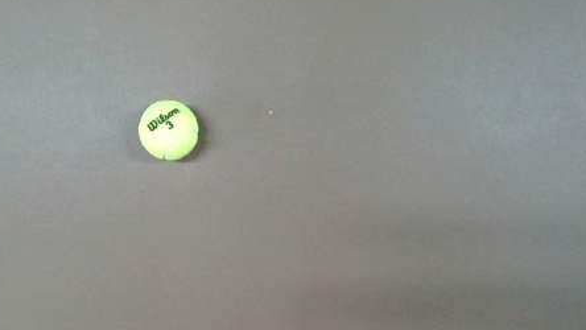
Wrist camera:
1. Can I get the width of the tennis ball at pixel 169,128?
Around 2.6 inches
